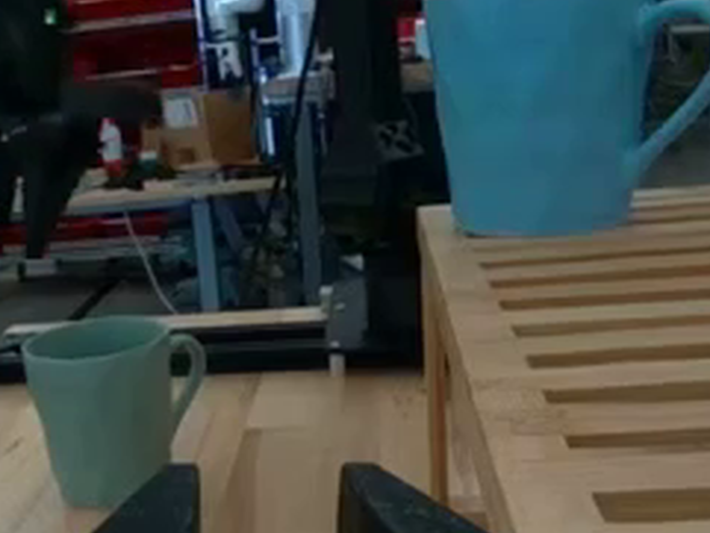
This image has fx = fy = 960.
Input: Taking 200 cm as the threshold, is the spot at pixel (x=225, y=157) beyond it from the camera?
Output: Yep
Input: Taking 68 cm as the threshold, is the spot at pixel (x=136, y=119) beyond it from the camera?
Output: Nope
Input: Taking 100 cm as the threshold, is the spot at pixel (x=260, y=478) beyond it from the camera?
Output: Nope
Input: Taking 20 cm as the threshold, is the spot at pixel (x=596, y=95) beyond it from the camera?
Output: Yep
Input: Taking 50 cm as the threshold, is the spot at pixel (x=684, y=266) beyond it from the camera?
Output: Nope
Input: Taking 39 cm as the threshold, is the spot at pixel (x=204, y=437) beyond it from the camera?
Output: Yep
